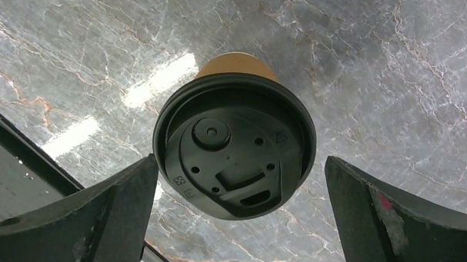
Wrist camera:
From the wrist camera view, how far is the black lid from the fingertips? about 14 mm
